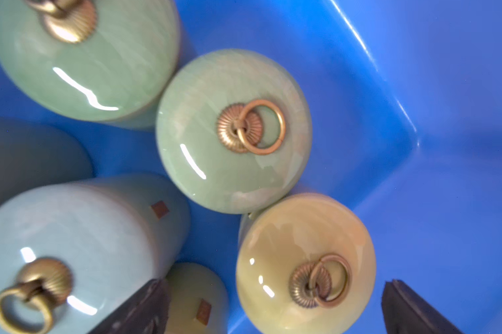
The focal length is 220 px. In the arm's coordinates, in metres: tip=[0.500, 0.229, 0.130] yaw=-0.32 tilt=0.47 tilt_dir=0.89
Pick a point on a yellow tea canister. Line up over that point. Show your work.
Yellow tea canister: at (293, 243)
Going straight down, the gripper lands at: (275, 272)
Offset right in the picture ≈ 0.009 m
Offset up in the picture ≈ 0.014 m
Picture right, in the arm's axes = (cos(yaw), sin(yaw)) = (cos(-0.32), sin(-0.32)) = (0.949, -0.315)
Picture up, in the arm's axes = (-sin(yaw), cos(yaw)) = (0.315, 0.949)
Move = offset right * picture right + offset up * picture up = 0.009 * (0.949, -0.315) + 0.014 * (0.315, 0.949) = (0.013, 0.010) m
Target = tip + move = (0.500, 0.229) + (0.013, 0.010) = (0.513, 0.239) m
Length of the move = sqrt(0.013^2 + 0.010^2) = 0.016 m
Lined up before the move (within 0.02 m)? 0.016 < 0.02, so yes
